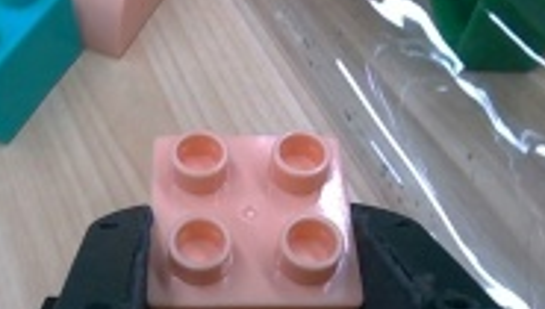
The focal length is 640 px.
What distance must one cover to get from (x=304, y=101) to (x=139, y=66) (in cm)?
3.8

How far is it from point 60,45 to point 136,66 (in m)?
0.018

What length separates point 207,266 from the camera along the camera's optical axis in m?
0.077

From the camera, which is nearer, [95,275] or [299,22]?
[95,275]

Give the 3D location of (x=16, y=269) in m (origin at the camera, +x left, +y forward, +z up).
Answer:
(0.047, 0.111, -0.021)

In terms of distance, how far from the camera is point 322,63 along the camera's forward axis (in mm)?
150

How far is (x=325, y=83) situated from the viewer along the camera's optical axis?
146 millimetres

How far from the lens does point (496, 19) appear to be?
0.142 m

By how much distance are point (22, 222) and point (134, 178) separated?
23 millimetres

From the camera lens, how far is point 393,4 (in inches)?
6.42

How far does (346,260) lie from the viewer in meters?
0.085

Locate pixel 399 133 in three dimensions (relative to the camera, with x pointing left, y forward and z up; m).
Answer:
(-0.026, 0.139, 0.004)

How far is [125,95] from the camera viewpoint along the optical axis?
13.9 centimetres

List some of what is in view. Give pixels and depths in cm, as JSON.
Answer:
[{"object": "small pink four-stud brick", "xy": [251, 245], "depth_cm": 8.4}]

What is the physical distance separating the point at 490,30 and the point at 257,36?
0.050m

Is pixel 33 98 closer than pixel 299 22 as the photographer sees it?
Yes

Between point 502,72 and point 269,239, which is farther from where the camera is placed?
point 502,72

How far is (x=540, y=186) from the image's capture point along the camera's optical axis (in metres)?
0.134
